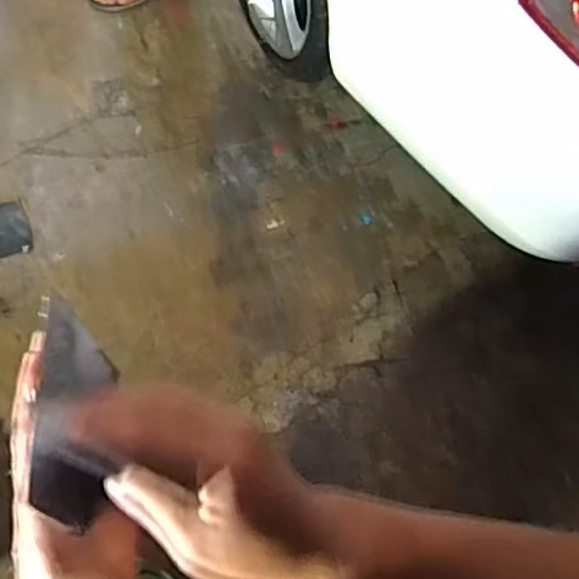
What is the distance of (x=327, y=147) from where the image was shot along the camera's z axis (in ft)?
5.931

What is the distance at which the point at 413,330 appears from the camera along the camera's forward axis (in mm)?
1696

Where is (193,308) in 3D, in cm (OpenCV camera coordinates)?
(-22.0, 4.3, 165.0)

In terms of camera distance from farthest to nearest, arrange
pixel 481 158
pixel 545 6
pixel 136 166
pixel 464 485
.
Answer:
1. pixel 136 166
2. pixel 464 485
3. pixel 481 158
4. pixel 545 6

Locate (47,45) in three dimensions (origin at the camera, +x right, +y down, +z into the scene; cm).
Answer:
(-66.4, -66.7, 193.2)

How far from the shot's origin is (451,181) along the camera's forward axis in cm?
137.4

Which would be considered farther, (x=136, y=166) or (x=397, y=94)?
(x=136, y=166)

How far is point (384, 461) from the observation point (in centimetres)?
159.5

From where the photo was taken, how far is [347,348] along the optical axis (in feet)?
5.417

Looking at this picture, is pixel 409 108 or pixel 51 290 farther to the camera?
pixel 51 290

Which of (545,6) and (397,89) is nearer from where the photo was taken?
(545,6)

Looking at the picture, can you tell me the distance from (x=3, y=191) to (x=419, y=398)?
110.1 cm

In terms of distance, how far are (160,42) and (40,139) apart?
429 mm

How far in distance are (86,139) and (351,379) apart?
0.884m

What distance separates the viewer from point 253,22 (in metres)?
1.895

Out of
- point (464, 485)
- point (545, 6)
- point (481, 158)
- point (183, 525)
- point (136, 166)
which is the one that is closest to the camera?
point (183, 525)

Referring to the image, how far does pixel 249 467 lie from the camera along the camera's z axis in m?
0.378

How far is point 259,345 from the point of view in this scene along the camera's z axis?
5.353ft

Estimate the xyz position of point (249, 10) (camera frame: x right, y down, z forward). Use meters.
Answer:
(-0.106, -0.747, 1.880)

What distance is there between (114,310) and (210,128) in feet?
1.798

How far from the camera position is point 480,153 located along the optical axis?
4.221ft

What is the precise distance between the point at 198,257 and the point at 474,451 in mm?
768

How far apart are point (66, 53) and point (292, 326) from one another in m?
0.991
